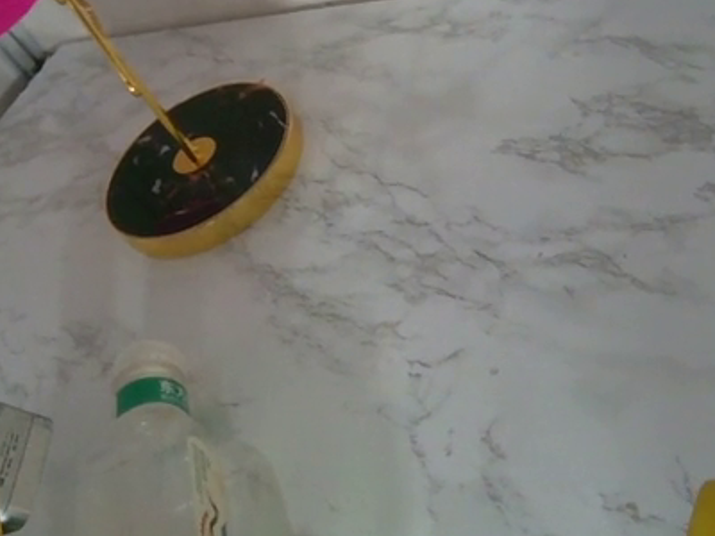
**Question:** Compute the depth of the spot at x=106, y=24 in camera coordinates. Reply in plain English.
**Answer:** The camera is 73 centimeters from the spot at x=106, y=24.

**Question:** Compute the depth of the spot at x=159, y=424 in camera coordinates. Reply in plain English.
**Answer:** The camera is 34 centimeters from the spot at x=159, y=424.

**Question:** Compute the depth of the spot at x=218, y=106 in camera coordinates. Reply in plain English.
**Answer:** The camera is 53 centimeters from the spot at x=218, y=106.

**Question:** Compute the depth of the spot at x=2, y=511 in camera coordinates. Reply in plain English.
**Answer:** The camera is 24 centimeters from the spot at x=2, y=511.

